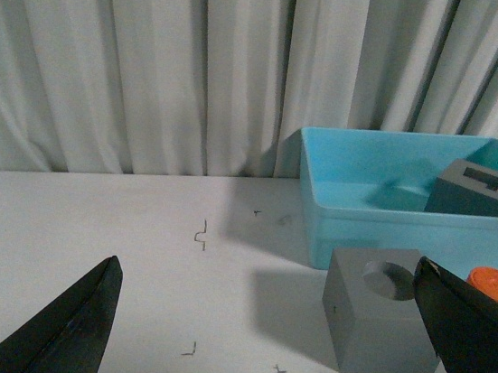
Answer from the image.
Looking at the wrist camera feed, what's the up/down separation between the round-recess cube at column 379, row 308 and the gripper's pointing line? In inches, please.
down 7.0 inches
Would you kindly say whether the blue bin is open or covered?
Open at the top
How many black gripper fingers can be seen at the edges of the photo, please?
Two black gripper fingers can be seen.
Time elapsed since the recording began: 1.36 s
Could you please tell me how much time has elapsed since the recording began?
1.36 s
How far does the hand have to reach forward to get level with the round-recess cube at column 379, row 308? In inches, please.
about 5.4 inches
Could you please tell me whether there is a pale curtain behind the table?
Yes, a pale curtain hangs behind the table.
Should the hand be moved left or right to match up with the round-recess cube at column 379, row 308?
right
